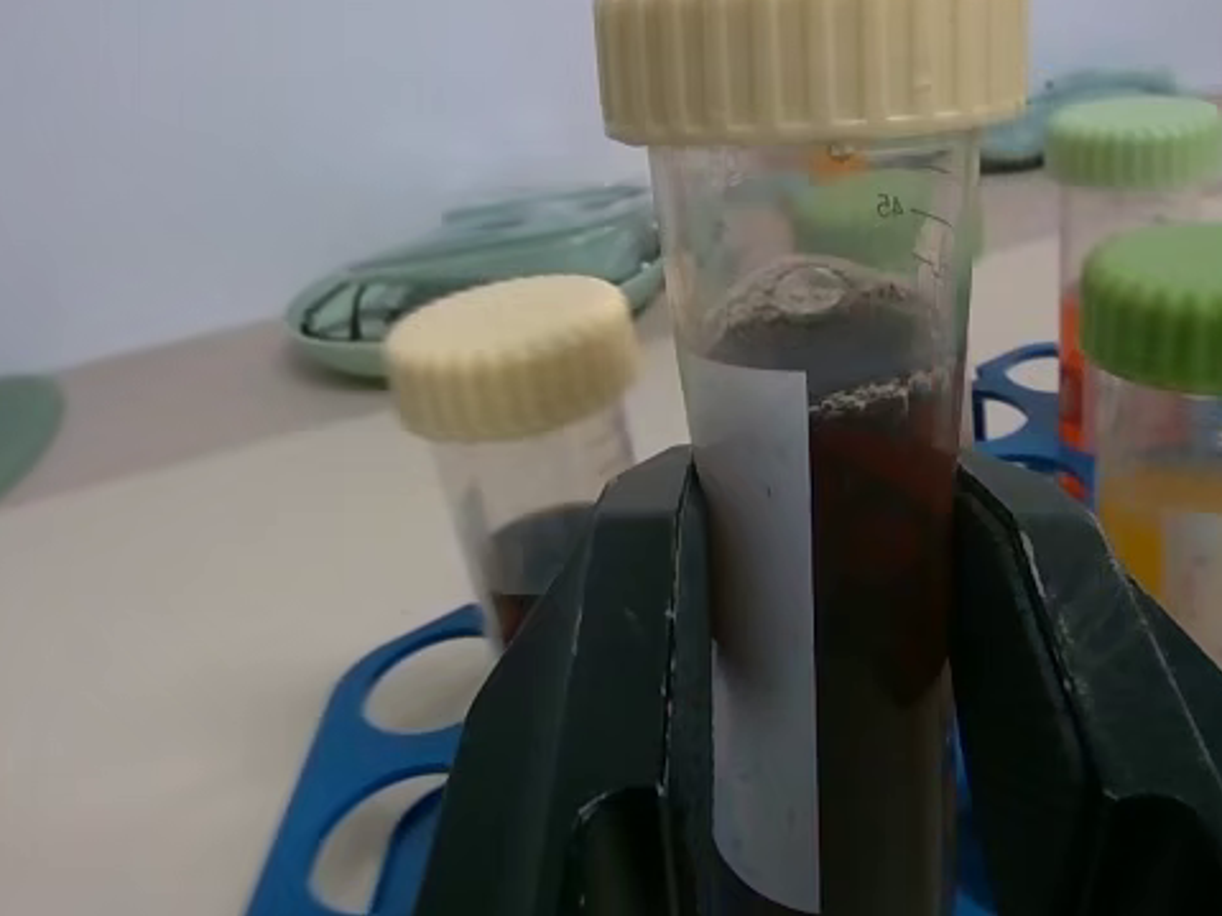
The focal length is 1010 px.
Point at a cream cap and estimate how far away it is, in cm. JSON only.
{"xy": [514, 358], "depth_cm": 13.6}
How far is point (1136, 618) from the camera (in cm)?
6.8
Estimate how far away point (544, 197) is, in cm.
56.2
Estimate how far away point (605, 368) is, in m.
0.14
